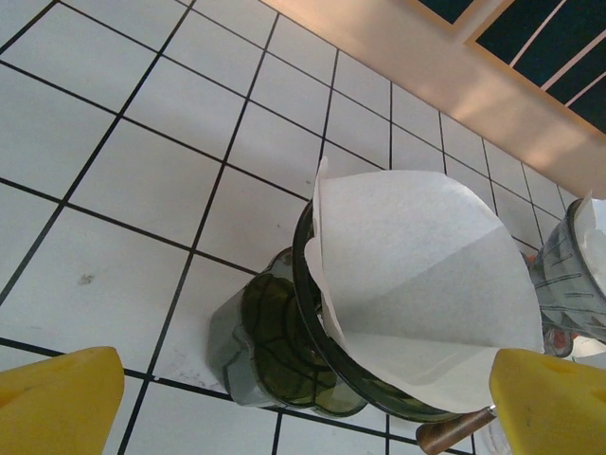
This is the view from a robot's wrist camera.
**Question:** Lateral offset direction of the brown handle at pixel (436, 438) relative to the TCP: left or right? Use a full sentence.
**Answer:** Measured against the claw, the brown handle at pixel (436, 438) lies right.

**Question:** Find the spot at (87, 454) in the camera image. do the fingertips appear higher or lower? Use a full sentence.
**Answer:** In the camera image, the fingertips appear higher than the spot at (87, 454).

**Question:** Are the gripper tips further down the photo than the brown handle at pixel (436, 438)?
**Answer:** No.

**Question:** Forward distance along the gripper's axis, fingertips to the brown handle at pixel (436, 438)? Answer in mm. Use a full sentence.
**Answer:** Counting only the direction the gripper points, the brown handle at pixel (436, 438) is ahead of the jaw tips by 110 mm.

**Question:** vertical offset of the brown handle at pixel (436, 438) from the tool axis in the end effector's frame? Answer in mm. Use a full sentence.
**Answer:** For the arm to point straight at the brown handle at pixel (436, 438), its up/down shift in the tool frame is 189 mm down.

